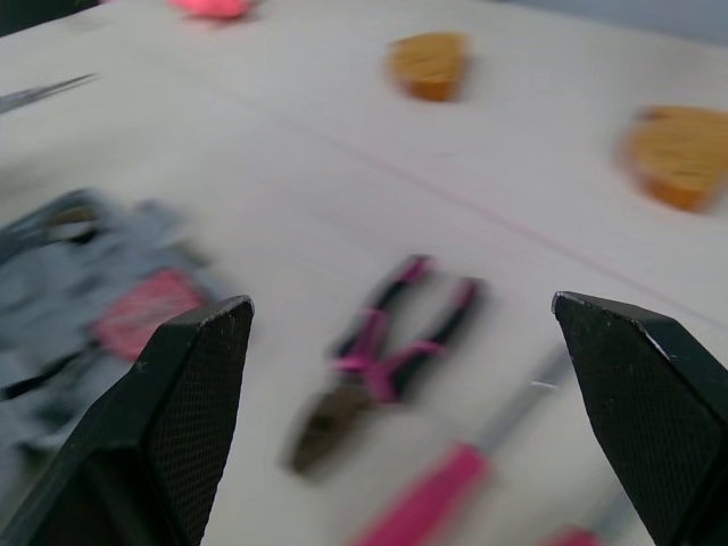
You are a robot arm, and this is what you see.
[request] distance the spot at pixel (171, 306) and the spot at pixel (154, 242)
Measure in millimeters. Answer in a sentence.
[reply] My estimate is 78 millimeters.
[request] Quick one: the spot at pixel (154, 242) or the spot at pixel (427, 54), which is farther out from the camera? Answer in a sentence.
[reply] The spot at pixel (427, 54) sits farther back.
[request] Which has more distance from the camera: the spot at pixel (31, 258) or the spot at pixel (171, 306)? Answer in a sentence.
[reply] The spot at pixel (31, 258) is more distant.
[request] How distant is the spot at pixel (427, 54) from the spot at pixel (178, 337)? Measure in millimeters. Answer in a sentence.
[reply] My estimate is 459 millimeters.
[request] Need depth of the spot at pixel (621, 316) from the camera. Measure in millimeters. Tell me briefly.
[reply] Around 77 millimeters.
